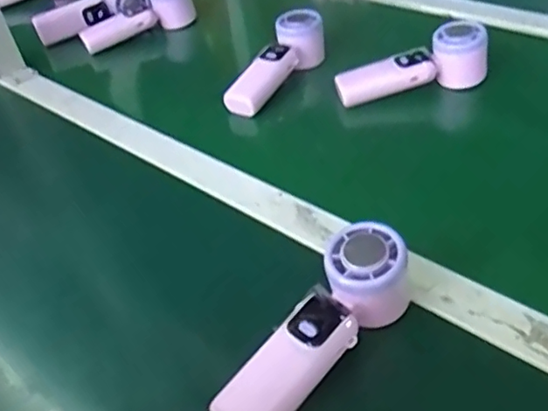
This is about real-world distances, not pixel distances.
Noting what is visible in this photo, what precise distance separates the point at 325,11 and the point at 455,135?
46.4 centimetres

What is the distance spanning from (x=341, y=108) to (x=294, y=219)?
192 mm

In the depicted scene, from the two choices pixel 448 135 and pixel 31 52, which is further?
pixel 31 52

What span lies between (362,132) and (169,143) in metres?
0.21

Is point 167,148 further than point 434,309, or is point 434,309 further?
point 167,148

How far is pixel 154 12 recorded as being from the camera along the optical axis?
0.86m

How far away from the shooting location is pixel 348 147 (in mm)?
659

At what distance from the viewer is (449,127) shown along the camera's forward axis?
0.64 m

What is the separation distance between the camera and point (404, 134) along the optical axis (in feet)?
2.14

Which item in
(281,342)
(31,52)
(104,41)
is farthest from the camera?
(31,52)

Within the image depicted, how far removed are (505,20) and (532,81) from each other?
180 millimetres

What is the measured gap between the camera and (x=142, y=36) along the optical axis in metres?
0.90

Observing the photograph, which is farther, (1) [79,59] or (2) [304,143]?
(1) [79,59]

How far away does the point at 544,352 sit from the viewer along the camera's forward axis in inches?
15.12

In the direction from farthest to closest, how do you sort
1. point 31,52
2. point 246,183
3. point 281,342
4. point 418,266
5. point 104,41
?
point 31,52 > point 104,41 > point 246,183 > point 418,266 > point 281,342

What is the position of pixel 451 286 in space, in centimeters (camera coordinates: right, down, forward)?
(13.1, 6.0, 43.0)

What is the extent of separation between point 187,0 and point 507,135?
19.79 inches

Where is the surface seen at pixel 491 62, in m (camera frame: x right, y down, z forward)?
(0.244, -0.160, 0.646)

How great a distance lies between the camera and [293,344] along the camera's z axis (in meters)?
0.38

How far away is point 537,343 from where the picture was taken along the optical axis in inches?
15.33

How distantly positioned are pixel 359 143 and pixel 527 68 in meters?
0.20

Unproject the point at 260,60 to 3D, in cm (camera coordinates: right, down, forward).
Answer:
(-1.6, -16.9, 68.5)

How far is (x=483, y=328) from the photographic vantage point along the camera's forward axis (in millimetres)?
405
